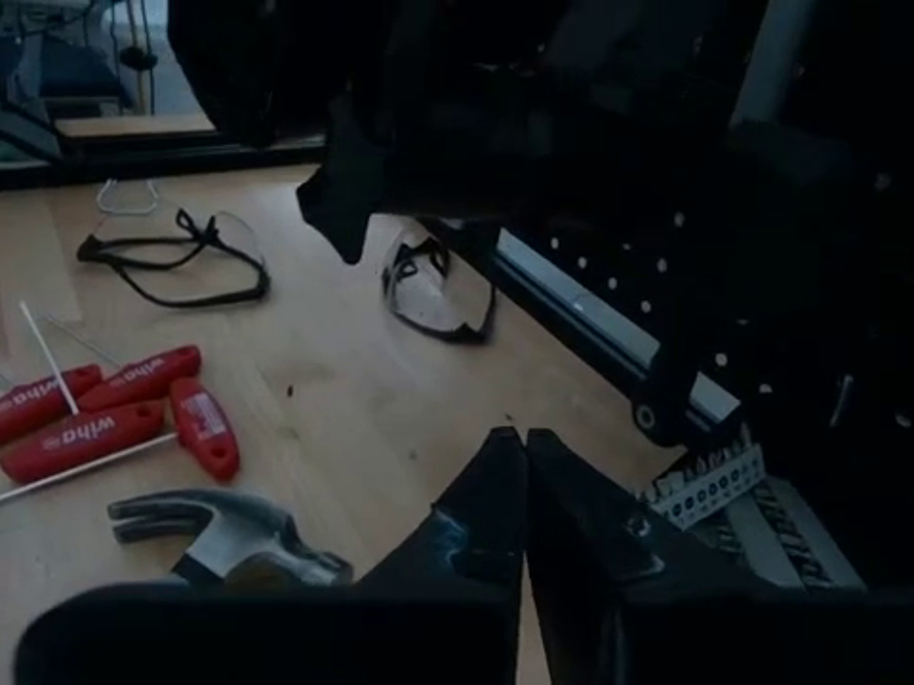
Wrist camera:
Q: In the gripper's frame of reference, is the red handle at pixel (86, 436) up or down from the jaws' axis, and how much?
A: Down by 9.8 cm
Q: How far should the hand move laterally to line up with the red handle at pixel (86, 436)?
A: Left by 20.1 cm
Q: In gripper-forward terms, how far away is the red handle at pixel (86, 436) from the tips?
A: 18.3 cm
